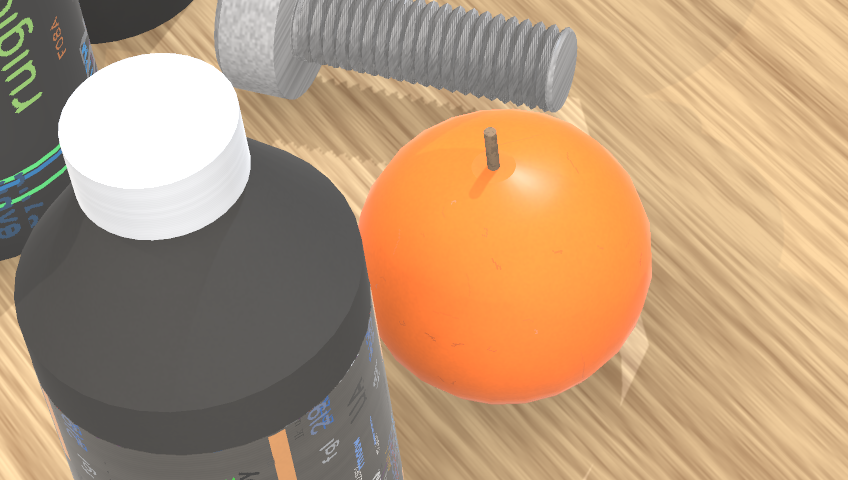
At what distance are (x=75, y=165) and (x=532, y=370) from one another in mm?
124

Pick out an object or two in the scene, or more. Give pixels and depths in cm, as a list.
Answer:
- bottle [200, 295]: 40.8 cm

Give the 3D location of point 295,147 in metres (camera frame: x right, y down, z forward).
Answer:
(-0.030, -0.021, 0.569)

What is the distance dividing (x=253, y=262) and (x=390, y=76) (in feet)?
0.53

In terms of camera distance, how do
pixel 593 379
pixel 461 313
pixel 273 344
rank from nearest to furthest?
pixel 273 344 → pixel 461 313 → pixel 593 379

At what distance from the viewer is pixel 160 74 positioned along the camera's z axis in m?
0.41

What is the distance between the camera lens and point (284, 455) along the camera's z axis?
0.43m

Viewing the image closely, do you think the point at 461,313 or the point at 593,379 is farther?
the point at 593,379

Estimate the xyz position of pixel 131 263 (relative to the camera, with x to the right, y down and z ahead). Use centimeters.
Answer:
(-4.8, 0.4, 40.7)

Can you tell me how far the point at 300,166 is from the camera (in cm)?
43.6

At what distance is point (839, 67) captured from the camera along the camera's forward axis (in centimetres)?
56.9

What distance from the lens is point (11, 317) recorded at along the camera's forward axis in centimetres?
54.5

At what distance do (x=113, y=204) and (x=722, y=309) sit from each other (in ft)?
0.57

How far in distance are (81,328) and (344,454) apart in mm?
57

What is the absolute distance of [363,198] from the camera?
557 millimetres

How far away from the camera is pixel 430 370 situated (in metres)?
0.49

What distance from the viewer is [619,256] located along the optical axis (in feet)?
1.59
